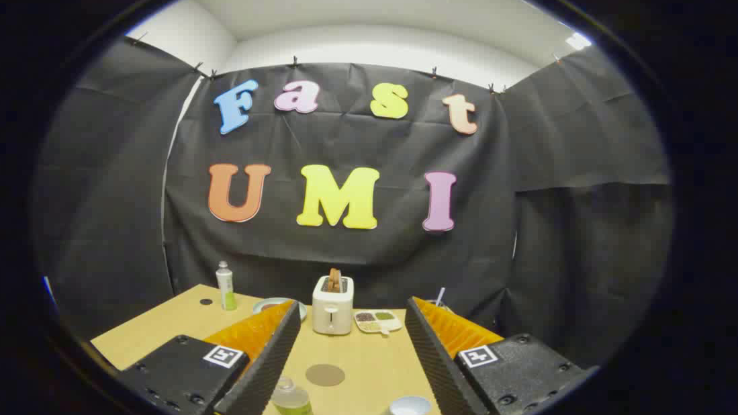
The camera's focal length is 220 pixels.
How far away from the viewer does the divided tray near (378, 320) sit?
Roughly 642 mm from the viewpoint.
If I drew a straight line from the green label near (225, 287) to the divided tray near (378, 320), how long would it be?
Close to 548 mm.
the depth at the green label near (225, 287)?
Its depth is about 577 mm.
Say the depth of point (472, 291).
Somewhere near 895 mm.
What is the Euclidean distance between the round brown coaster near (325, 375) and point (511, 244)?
Best guess: 1030 mm.
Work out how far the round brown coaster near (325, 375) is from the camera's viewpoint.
Looks like 353 mm.
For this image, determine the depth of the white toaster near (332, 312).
Roughly 529 mm.
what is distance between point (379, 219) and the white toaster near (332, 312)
Around 489 mm.
